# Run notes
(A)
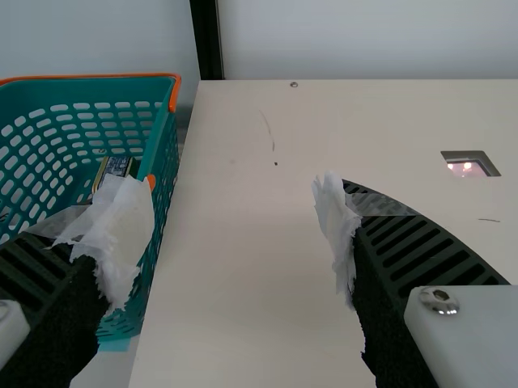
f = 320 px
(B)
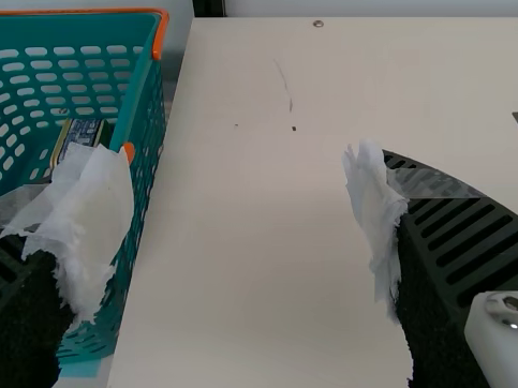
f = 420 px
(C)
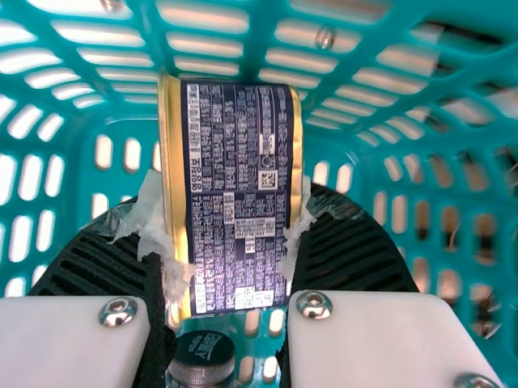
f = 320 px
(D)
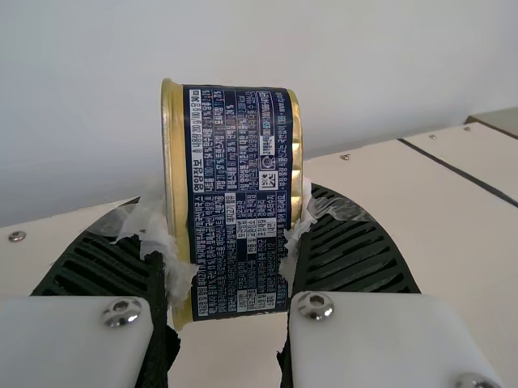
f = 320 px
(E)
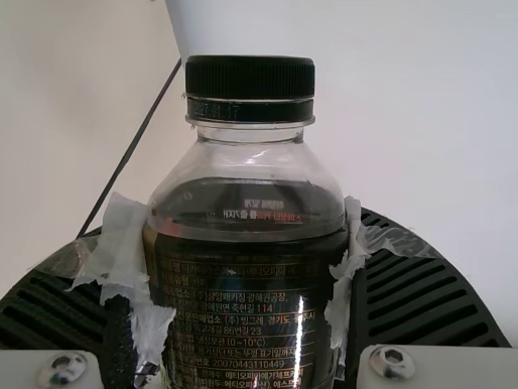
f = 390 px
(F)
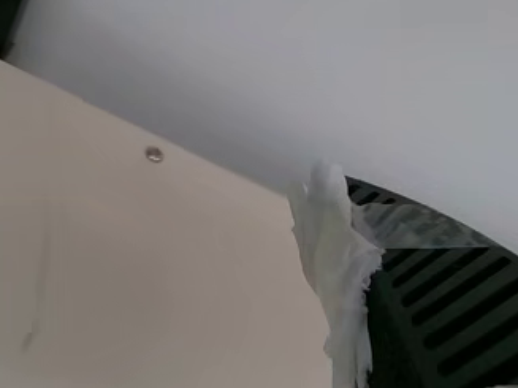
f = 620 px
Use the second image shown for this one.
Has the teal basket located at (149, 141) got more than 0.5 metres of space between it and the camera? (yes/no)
no
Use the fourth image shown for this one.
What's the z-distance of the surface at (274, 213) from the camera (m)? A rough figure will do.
approx. 0.11 metres
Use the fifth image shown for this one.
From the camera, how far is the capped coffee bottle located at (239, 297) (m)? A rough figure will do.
approx. 0.09 metres
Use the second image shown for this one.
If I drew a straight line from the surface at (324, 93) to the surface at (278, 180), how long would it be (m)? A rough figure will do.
approx. 0.13 metres
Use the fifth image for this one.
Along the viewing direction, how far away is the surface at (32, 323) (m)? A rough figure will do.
approx. 0.08 metres
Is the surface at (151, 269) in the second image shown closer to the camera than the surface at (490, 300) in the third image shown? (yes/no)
no
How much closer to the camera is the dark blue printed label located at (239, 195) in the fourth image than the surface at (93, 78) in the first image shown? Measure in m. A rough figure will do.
0.36 metres
